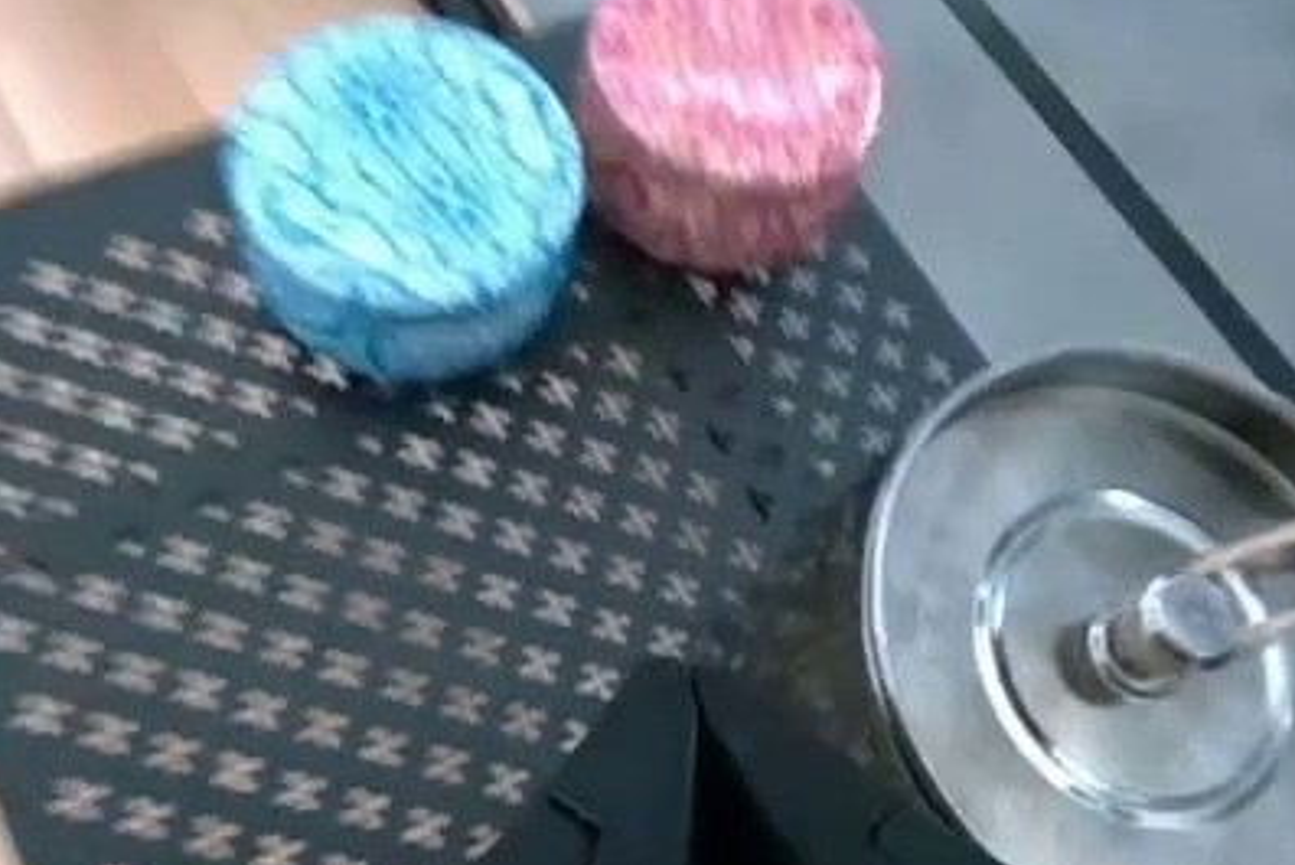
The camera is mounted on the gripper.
How much jaw opening does the light blue floral-patterned round holder seen at x=399, y=145 require?
Options: 6.0 centimetres | 12.6 centimetres | 1.4 centimetres | 2.9 centimetres
=> 6.0 centimetres
Find the distance between the light blue floral-patterned round holder seen at x=399, y=145 and the camera.
Options: 9.1 centimetres | 18.5 centimetres | 4.5 centimetres | 37.8 centimetres
=> 18.5 centimetres
